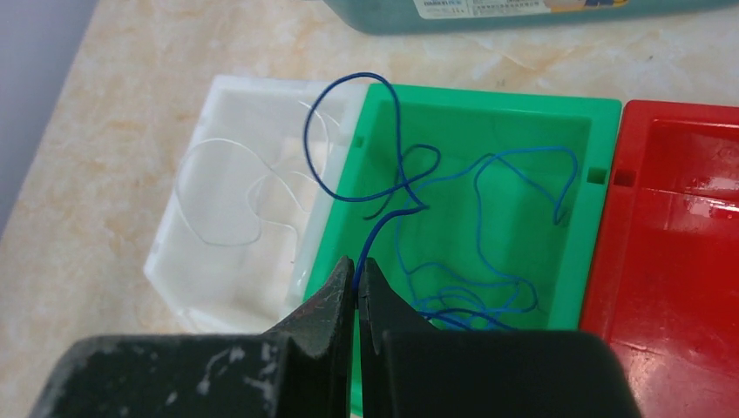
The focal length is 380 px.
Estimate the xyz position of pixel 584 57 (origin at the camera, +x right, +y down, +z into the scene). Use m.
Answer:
(0.140, -0.101, 0.243)

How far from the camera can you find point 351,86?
0.695 feet

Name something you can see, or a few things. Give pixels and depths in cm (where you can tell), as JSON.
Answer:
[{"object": "green bin", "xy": [488, 99], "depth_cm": 17.9}, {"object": "thin blue cable", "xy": [349, 147]}]

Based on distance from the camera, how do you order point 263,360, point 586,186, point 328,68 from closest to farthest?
point 263,360 → point 586,186 → point 328,68

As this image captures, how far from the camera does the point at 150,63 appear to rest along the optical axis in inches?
16.75

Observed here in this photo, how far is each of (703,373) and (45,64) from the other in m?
0.74

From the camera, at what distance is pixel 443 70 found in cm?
28.0

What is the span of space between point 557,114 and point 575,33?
0.415 feet

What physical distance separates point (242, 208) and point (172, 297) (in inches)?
3.06

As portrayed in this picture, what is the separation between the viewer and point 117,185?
39.6 cm

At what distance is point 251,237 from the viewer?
0.30 metres

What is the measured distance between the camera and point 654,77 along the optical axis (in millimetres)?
225

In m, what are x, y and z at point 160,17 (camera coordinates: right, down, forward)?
(-0.246, -0.228, 0.439)

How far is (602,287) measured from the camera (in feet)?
0.47

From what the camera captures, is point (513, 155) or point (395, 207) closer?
point (513, 155)

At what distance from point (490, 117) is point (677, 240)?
123 millimetres

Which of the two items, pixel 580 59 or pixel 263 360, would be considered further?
pixel 580 59

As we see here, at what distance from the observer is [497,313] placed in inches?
8.85
